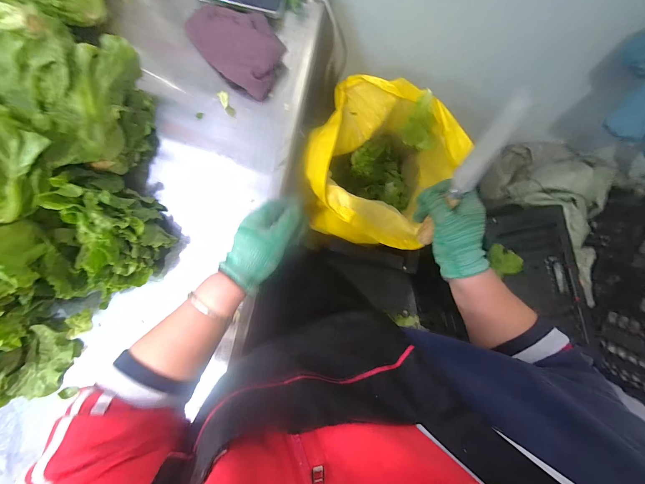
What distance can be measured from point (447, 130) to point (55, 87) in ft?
2.097

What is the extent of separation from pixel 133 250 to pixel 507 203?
0.968 m

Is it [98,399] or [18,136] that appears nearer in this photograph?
[98,399]

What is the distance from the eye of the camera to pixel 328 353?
27.0cm

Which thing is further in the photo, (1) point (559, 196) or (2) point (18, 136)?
(1) point (559, 196)

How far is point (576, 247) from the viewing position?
760 millimetres

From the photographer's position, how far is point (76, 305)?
1.458ft

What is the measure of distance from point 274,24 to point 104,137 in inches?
13.91

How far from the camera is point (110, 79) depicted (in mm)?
396

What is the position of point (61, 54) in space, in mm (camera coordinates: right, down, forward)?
(-339, -244, 357)

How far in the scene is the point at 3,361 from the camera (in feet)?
1.280

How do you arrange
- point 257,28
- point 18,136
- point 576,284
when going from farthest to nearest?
point 576,284 → point 257,28 → point 18,136

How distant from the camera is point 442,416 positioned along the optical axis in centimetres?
19.4

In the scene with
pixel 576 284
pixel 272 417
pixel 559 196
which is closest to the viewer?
pixel 272 417

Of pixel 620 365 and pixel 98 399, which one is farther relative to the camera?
pixel 620 365

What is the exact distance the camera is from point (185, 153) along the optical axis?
74.6cm

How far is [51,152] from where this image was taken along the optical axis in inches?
12.89

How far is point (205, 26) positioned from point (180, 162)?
364mm

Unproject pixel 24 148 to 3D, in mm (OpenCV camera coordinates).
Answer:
(-333, -105, 307)

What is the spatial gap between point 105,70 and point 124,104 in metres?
0.054

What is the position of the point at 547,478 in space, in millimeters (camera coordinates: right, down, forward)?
(127, 133, 155)

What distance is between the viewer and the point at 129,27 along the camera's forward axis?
0.524 m

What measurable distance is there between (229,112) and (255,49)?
112 mm
